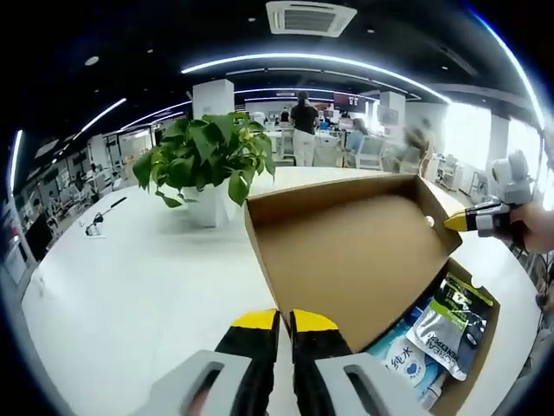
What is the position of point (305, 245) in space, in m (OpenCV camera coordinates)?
(0.021, 0.021, 0.190)

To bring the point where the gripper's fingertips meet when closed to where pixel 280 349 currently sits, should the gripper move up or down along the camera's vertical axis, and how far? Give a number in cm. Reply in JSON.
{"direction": "down", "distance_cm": 12.0}

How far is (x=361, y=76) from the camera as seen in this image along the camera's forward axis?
3239 millimetres

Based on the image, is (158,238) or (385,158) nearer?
(158,238)

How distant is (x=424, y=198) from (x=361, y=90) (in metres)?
6.196

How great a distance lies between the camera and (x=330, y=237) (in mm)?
200

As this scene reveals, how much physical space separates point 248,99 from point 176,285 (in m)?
6.102

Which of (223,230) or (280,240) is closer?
(280,240)

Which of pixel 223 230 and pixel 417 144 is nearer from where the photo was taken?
pixel 223 230

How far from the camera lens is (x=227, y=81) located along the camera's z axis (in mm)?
3768

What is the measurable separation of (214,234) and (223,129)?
0.843ft

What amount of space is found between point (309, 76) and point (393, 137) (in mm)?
2994

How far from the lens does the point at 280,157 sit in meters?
2.920

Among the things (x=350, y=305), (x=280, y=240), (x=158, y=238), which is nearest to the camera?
(x=350, y=305)

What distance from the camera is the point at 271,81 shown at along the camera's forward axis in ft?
13.714

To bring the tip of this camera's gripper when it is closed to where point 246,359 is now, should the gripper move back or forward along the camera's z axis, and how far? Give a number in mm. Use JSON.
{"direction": "back", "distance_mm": 67}

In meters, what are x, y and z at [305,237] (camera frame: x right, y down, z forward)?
(0.021, 0.013, 0.196)

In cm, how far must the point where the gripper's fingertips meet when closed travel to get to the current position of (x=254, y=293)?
19.0

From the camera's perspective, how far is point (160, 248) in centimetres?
38.9

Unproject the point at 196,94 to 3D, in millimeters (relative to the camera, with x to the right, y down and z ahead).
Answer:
(-2551, -3723, 3740)

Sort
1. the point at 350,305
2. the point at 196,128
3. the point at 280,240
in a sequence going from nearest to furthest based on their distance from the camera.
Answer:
the point at 350,305, the point at 280,240, the point at 196,128

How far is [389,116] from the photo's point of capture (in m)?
2.585

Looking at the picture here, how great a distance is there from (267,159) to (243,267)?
28.3cm

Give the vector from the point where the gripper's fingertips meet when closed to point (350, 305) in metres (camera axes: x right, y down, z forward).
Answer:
(0.065, 0.027, 0.033)

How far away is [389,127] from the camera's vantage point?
2.717 meters

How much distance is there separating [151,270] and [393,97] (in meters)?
5.954

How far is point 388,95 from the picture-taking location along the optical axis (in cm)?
358.4
